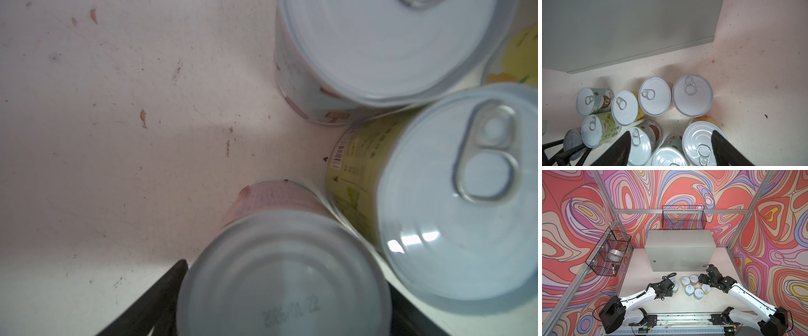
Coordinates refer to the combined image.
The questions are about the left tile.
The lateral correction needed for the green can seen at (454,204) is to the right.
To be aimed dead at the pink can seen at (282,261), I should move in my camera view up.
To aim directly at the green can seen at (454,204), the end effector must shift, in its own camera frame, up.
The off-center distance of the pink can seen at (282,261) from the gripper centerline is 0.4 cm right.
